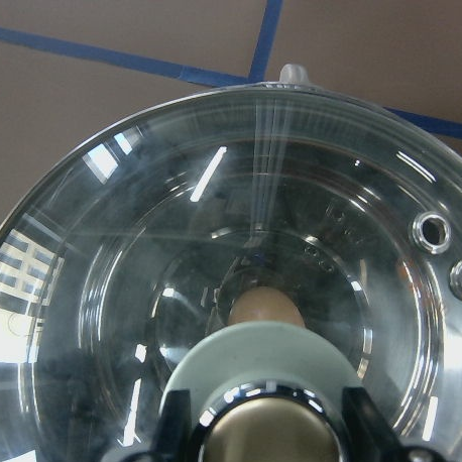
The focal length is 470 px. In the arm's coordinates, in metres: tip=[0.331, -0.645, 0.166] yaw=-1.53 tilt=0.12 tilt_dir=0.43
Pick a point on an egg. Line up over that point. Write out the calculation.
Egg: at (263, 306)
Where the gripper would land: (265, 414)
Error right in the picture ~ 0.002 m
Error up in the picture ~ 0.025 m
Picture right, in the arm's axes = (cos(yaw), sin(yaw)) = (cos(-1.53), sin(-1.53)) = (0.041, -0.999)
Picture up, in the arm's axes = (-sin(yaw), cos(yaw)) = (0.999, 0.041)
Move = error right * picture right + error up * picture up = 0.002 * (0.041, -0.999) + 0.025 * (0.999, 0.041) = (0.025, -0.001) m
New position = tip + move = (0.331, -0.645) + (0.025, -0.001) = (0.356, -0.646) m
Distance to move = sqrt(0.025**2 + (-0.001)**2) = 0.025 m
Lined up to begin with (within 0.02 m)? 0.025 >= 0.02, so no
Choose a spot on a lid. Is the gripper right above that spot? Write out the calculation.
Lid: at (136, 262)
Where the gripper would land: (265, 414)
Error right in the picture ~ -0.069 m
Error up in the picture ~ 0.051 m
Picture right, in the arm's axes = (cos(yaw), sin(yaw)) = (cos(-1.53), sin(-1.53)) = (0.041, -0.999)
Picture up, in the arm's axes = (-sin(yaw), cos(yaw)) = (0.999, 0.041)
Move = error right * picture right + error up * picture up = -0.069 * (0.041, -0.999) + 0.051 * (0.999, 0.041) = (0.048, 0.071) m
New position = tip + move = (0.331, -0.645) + (0.048, 0.071) = (0.379, -0.574) m
Distance to move = sqrt(0.048**2 + 0.071**2) = 0.086 m
Lined up (within 0.02 m)? 0.086 >= 0.02, so no
